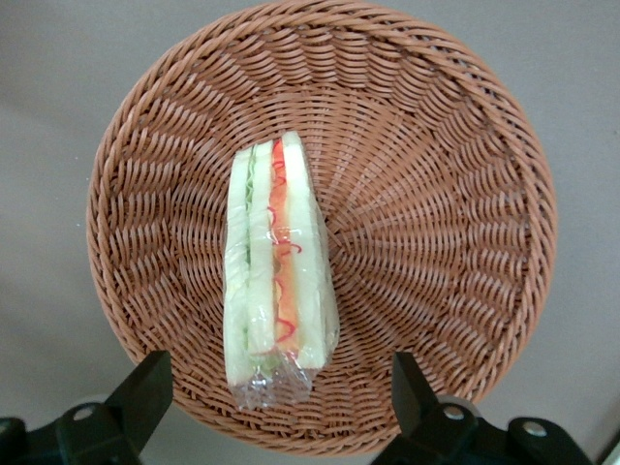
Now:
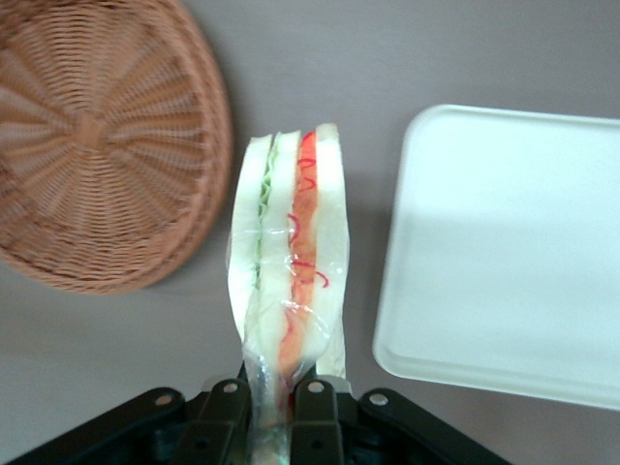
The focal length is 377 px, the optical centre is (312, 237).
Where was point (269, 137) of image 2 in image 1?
moved
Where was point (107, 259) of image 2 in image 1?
hidden
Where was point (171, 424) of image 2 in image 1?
on the gripper
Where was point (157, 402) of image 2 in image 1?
on the gripper
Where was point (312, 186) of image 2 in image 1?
moved
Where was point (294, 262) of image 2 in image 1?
moved
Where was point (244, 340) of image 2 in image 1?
moved
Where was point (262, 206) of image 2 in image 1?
moved
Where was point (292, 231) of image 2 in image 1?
moved
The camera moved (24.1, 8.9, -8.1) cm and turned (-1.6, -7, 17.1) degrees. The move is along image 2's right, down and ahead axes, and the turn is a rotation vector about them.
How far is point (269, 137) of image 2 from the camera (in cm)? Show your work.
Match in image 1: it moved, so can't triangulate
Depth: about 19.5 cm
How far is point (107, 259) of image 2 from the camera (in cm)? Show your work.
Match in image 1: hidden, so can't triangulate
Depth: about 36.9 cm
